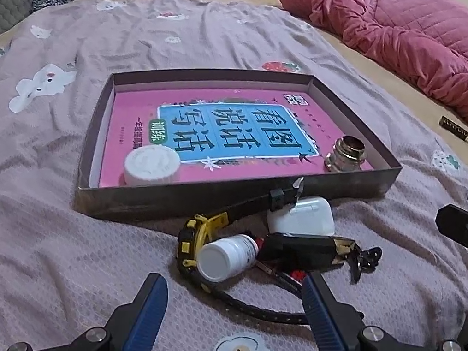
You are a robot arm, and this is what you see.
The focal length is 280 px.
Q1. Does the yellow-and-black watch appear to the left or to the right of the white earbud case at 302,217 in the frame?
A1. Left

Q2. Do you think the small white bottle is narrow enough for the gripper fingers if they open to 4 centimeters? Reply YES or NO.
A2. YES

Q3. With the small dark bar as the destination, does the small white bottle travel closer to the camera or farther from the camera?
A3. Farther

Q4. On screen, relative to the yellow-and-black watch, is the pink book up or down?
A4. Up

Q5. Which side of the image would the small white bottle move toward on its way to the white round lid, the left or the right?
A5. Left

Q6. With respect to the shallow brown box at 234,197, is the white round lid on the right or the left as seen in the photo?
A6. Left

